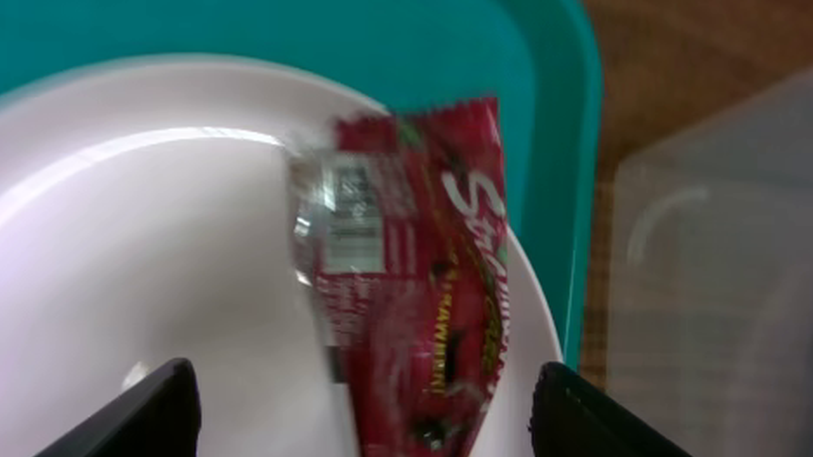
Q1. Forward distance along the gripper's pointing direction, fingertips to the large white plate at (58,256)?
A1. 2.2 in.

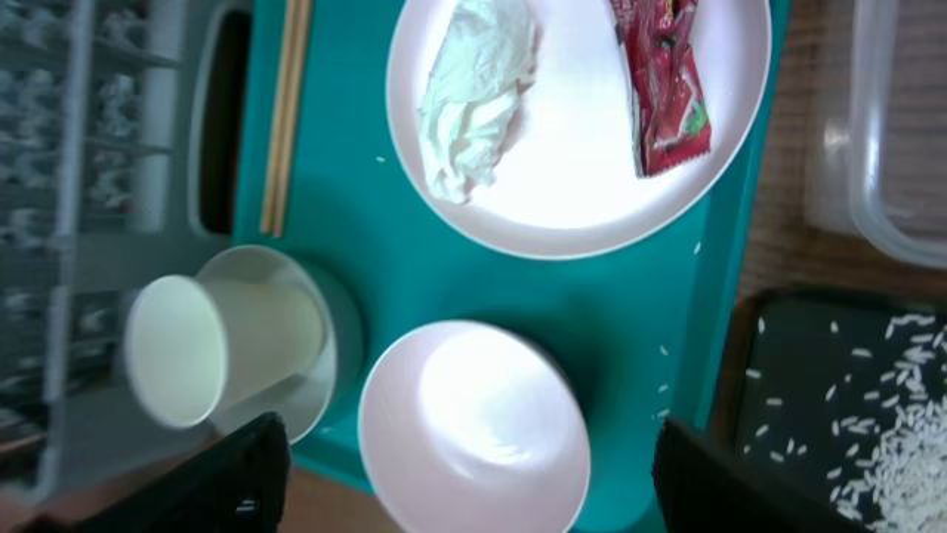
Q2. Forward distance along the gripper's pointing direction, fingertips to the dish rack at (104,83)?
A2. 8.1 in.

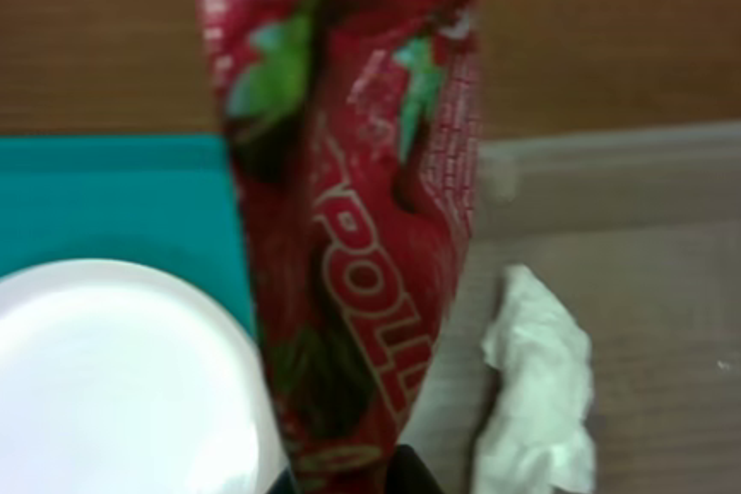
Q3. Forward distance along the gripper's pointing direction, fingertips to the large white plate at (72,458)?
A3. 5.1 in.

